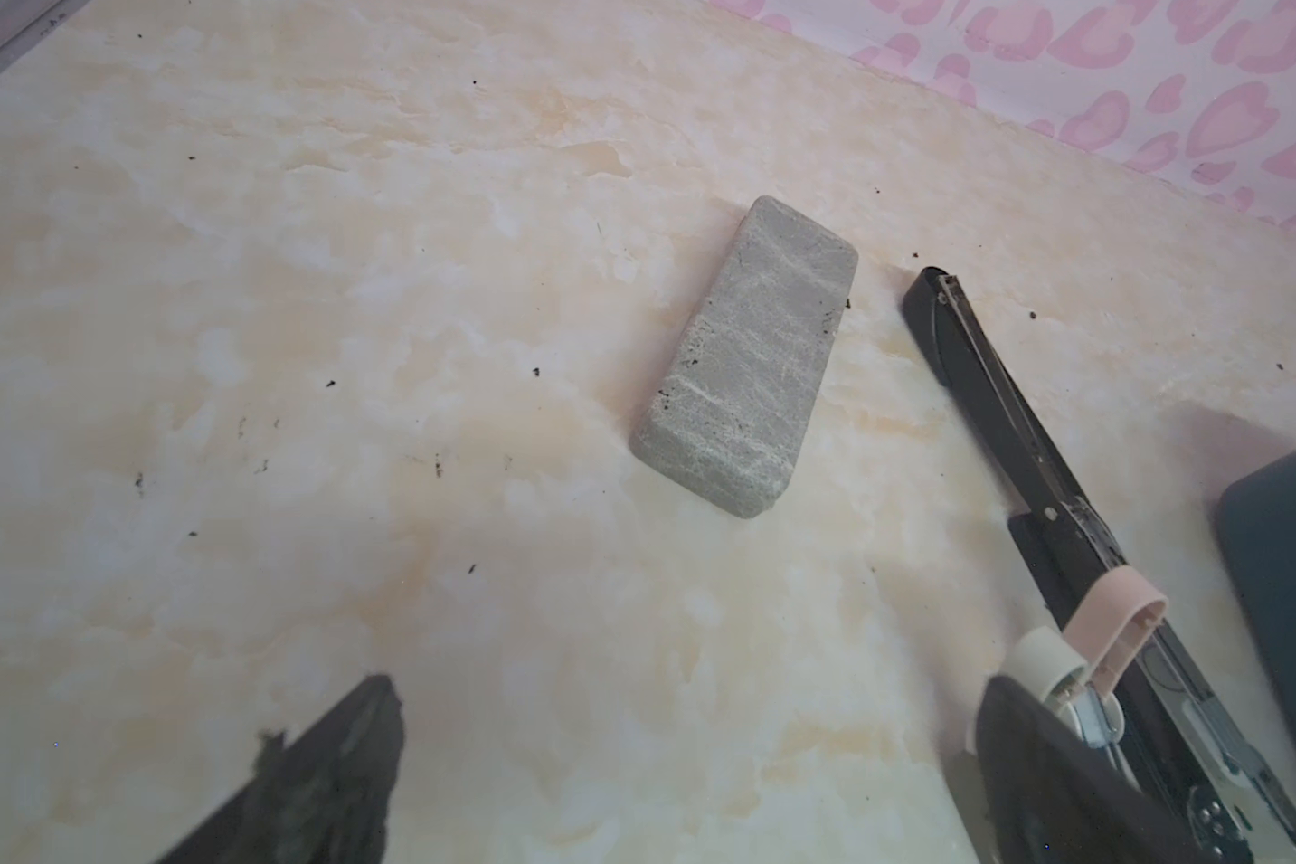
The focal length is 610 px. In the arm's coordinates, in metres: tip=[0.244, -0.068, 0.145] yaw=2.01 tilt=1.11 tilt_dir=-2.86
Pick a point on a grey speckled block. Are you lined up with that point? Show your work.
Grey speckled block: at (720, 430)
Going straight down, the gripper lands at: (547, 777)
Offset right in the picture: about 0.051 m
Offset up in the picture: about 0.110 m
Picture right, in the arm's axes = (cos(yaw), sin(yaw)) = (cos(2.01), sin(2.01)) = (-0.425, 0.905)
Picture up, in the arm's axes = (-sin(yaw), cos(yaw)) = (-0.905, -0.425)
Move = offset right * picture right + offset up * picture up = 0.051 * (-0.425, 0.905) + 0.110 * (-0.905, -0.425) = (-0.121, -0.001) m
New position = tip + move = (0.244, -0.068) + (-0.121, -0.001) = (0.123, -0.069) m
Distance to move = sqrt((-0.121)^2 + (-0.001)^2) = 0.121 m
Lined up (within 0.02 m)? 0.121 >= 0.02, so no
